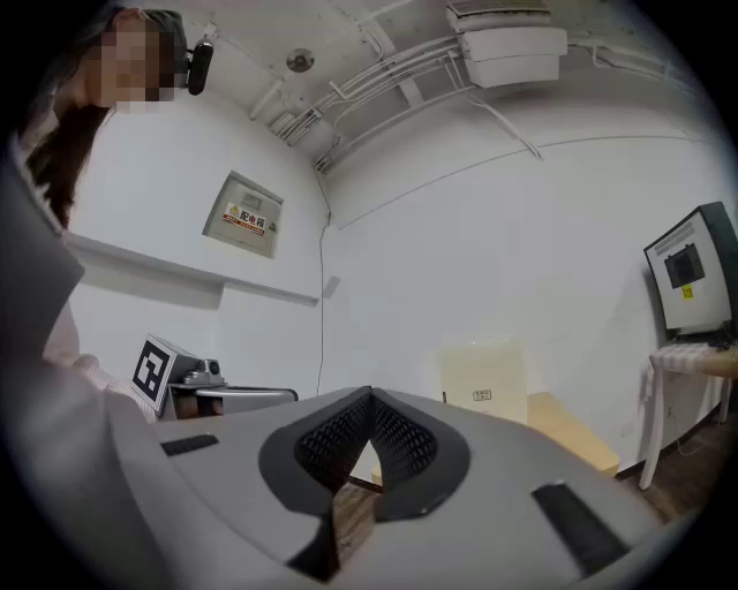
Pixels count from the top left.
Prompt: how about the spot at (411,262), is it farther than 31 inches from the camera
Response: yes

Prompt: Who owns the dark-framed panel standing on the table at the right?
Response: I can't tell from the photo who owns it.

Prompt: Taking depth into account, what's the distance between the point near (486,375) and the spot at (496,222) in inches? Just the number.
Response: 31.5

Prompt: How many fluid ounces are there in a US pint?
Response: There are 16 US fluid ounces in a US pint.

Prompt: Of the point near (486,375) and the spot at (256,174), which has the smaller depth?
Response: point near (486,375)

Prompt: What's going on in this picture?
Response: It is a fisheye view past a gripper's dark textured jaws into a white-walled room with pipes along the ceiling and a person at the left.

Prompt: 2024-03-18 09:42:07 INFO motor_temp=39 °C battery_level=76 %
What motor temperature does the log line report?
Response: The log reports a motor temperature of 39 °C.

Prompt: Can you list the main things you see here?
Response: Gripper jaws, a person, a wall panel, ceiling pipes, a black-and-white square marker, a table, a dark-framed panel

